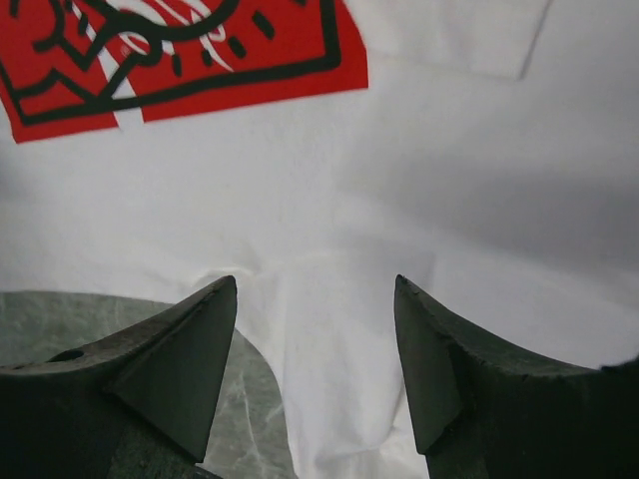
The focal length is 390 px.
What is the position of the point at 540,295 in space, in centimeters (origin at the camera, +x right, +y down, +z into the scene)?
(10.2, 2.8, 18.7)

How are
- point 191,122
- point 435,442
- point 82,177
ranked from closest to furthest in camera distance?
point 435,442 → point 191,122 → point 82,177

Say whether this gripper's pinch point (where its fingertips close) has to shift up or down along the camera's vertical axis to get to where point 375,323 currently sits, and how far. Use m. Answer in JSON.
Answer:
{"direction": "down", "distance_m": 0.031}

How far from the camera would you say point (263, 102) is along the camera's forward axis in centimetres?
19.6

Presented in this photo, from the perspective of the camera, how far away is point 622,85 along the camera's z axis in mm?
144

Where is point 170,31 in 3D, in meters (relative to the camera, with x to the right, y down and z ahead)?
(-0.080, -0.105, 0.198)

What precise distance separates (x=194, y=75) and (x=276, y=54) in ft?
0.16

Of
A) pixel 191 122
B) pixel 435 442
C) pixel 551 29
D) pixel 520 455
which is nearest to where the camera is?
pixel 520 455

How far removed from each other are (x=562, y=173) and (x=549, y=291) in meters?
0.06

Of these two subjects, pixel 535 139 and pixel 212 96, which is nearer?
pixel 535 139

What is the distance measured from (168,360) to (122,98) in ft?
0.64

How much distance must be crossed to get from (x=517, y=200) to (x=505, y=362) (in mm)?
121

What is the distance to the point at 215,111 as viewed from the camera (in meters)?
0.21

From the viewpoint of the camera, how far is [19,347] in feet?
1.33

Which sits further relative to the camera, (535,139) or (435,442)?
(535,139)

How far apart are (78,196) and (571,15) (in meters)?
0.30

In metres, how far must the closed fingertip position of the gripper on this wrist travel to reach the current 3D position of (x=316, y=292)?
0.08

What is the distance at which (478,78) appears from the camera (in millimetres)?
160

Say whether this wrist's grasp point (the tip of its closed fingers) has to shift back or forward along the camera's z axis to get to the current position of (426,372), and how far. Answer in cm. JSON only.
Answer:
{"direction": "back", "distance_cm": 5.3}

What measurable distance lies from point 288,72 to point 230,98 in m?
0.04

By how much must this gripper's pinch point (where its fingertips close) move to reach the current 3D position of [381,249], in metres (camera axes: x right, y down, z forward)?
(0.034, -0.012, 0.057)

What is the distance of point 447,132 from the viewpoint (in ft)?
0.57

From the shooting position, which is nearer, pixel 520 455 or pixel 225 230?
pixel 520 455

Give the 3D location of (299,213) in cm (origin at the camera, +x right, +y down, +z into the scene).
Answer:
(-1.5, -1.4, 21.4)

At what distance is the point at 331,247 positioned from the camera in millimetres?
216

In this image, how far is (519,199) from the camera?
0.568ft

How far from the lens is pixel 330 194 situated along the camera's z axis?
20.3 centimetres
